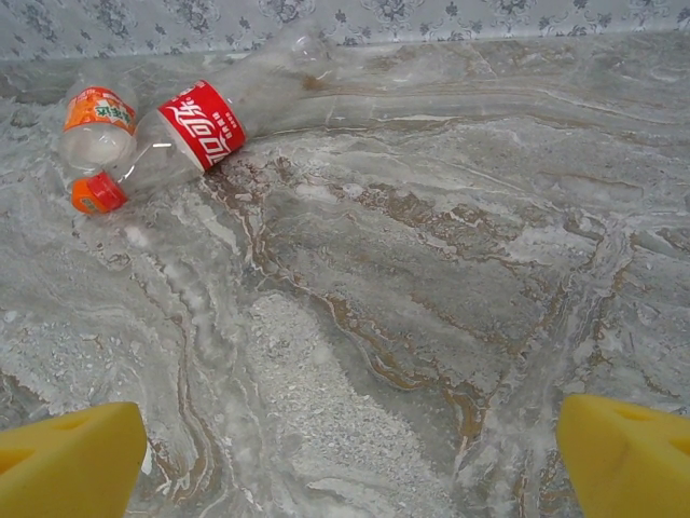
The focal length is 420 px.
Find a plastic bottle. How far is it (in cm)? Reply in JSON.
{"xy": [229, 108], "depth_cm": 34.4}
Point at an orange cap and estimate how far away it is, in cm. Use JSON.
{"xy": [97, 194], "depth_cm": 33.0}
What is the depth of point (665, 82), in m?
0.333
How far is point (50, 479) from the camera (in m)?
0.066
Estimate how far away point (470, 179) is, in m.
0.318
